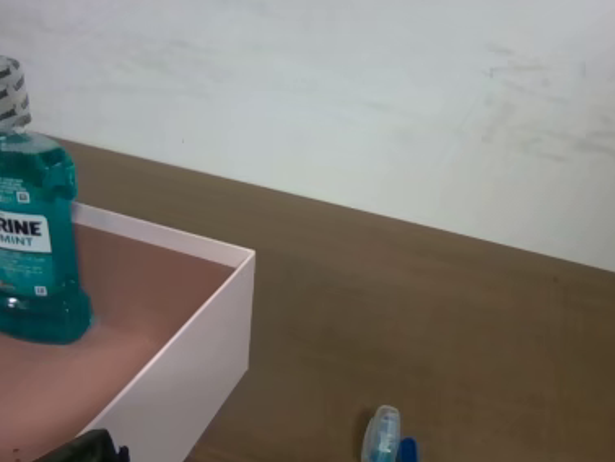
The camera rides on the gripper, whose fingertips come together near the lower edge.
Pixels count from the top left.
Are your fingers closer to the blue toothbrush seen at 383,428 or the teal mouthwash bottle seen at 4,166?
[A] the blue toothbrush
[B] the teal mouthwash bottle
-> A
